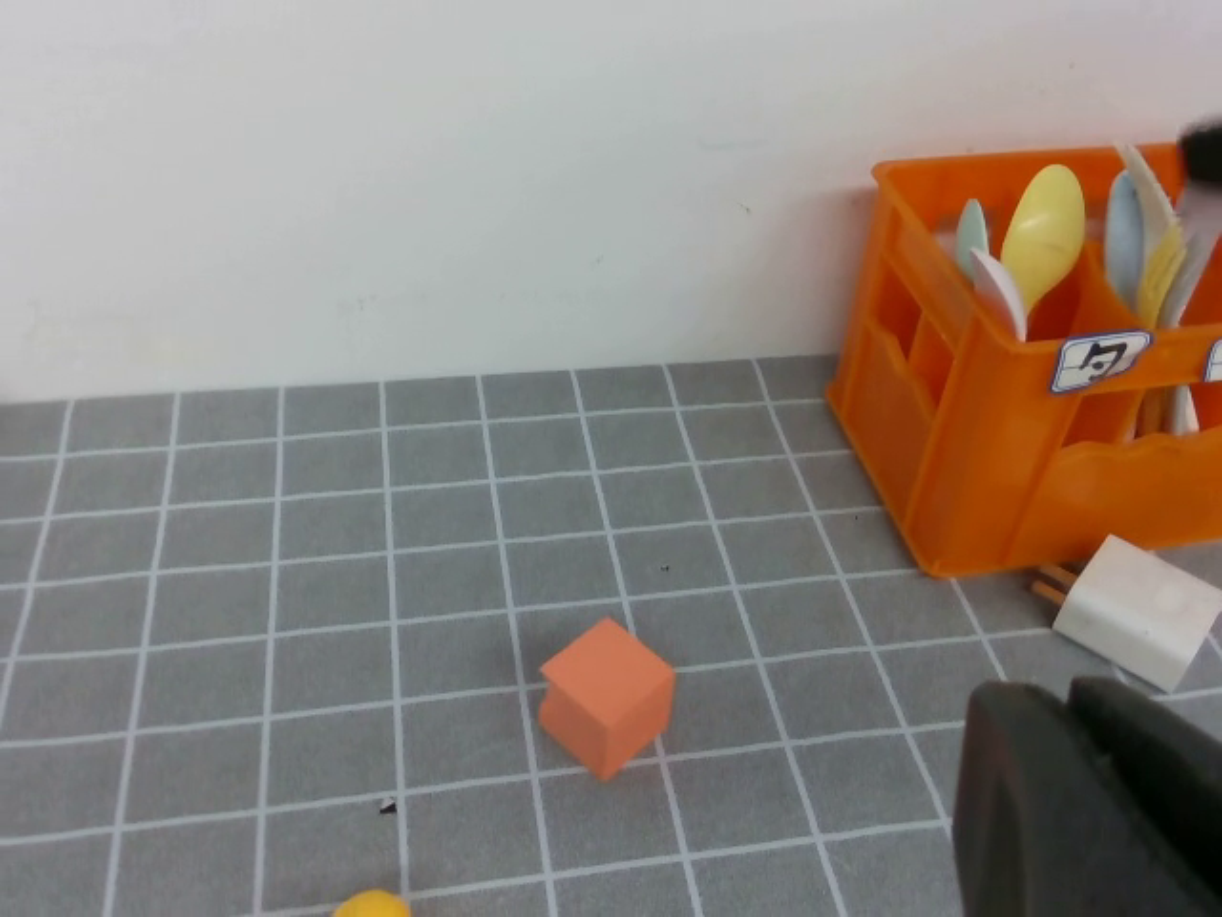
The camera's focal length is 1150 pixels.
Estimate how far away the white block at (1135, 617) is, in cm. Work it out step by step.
Actual size ~ 4.9 cm
Edges: (1112, 659), (1166, 562)
Apparent size = sqrt((1166 - 1112)**2 + (659 - 562)**2) = 111 px
Depth = focal length * actual size / apparent size = 1150 * 4.9 / 111 = 50.8 cm
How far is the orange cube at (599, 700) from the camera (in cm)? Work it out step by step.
Actual size ~ 5.0 cm
Edges: (562, 743), (647, 648)
Apparent size = sqrt((647 - 562)**2 + (743 - 648)**2) = 127 px
Depth = focal length * actual size / apparent size = 1150 * 5.0 / 127 = 45.3 cm
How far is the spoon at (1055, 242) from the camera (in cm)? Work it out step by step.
Actual size ~ 3.0 cm
Edges: (1011, 224), (1080, 253)
Apparent size = sqrt((1080 - 1011)**2 + (253 - 224)**2) = 75 px
Depth = focal length * actual size / apparent size = 1150 * 3.0 / 75 = 46.0 cm
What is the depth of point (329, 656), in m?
0.477
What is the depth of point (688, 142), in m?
0.544
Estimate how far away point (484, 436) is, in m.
0.583
